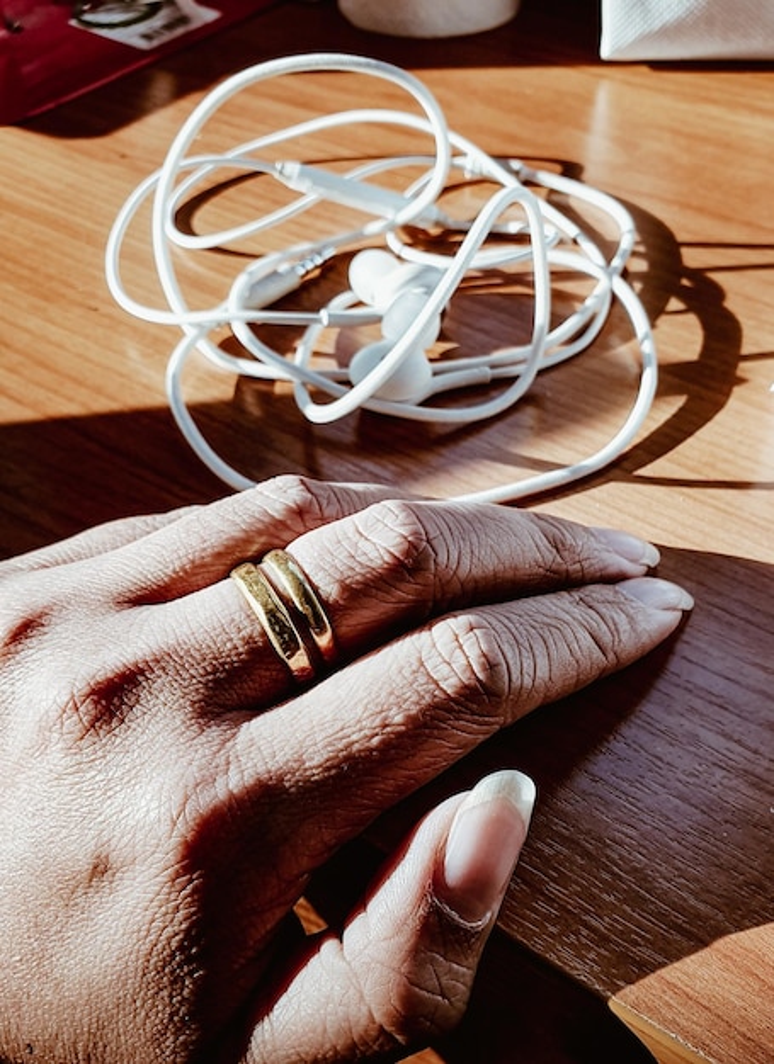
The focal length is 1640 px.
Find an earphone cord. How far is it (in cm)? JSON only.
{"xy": [387, 226], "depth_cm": 35.0}
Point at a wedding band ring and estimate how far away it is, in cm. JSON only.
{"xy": [288, 612], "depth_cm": 24.7}
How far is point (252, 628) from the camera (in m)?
0.245
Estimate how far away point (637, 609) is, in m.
0.262
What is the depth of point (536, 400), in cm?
31.3
